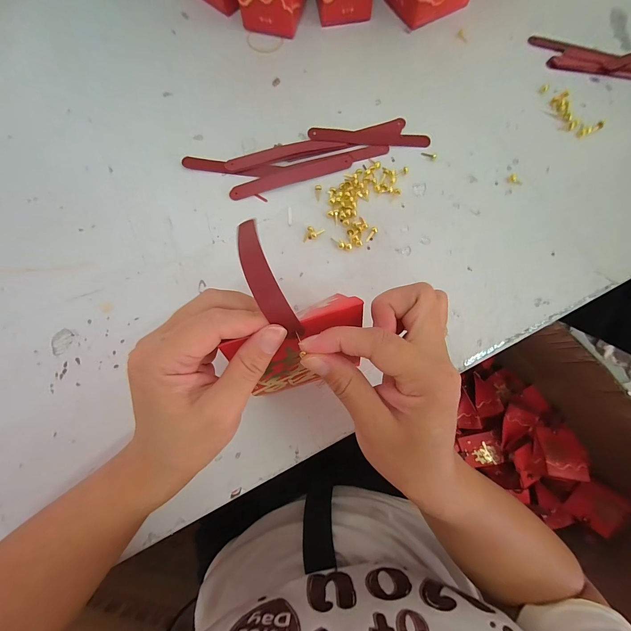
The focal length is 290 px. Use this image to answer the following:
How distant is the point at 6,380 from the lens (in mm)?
262

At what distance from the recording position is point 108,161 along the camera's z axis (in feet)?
1.023

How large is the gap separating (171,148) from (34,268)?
0.181 metres

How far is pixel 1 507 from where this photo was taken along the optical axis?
0.242 meters

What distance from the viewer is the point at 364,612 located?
208 millimetres

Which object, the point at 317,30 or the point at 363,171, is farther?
the point at 317,30

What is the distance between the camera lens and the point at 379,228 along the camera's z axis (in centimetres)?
29.9

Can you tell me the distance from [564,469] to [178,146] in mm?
957

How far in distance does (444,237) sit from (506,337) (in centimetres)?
11.2

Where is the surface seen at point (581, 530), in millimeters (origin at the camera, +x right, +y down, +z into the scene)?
(605, 488, 670)

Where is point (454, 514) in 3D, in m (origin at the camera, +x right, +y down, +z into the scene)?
(0.080, 0.114, 0.169)

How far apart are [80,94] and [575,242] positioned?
1.799ft

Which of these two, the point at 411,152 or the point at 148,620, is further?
the point at 148,620

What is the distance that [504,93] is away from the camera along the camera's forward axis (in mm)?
336

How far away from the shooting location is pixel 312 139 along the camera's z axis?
1.036 ft

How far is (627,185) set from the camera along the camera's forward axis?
0.996ft

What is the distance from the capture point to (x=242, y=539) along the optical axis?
1.178 feet

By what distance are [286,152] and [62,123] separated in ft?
0.795

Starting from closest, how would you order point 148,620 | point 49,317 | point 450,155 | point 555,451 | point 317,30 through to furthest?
point 49,317 < point 450,155 < point 317,30 < point 148,620 < point 555,451

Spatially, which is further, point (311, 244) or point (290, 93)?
point (290, 93)

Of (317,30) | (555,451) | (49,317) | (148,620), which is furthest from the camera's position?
(555,451)

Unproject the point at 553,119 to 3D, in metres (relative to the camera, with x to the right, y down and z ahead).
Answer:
(0.266, -0.219, 0.329)

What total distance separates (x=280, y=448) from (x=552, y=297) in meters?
0.290
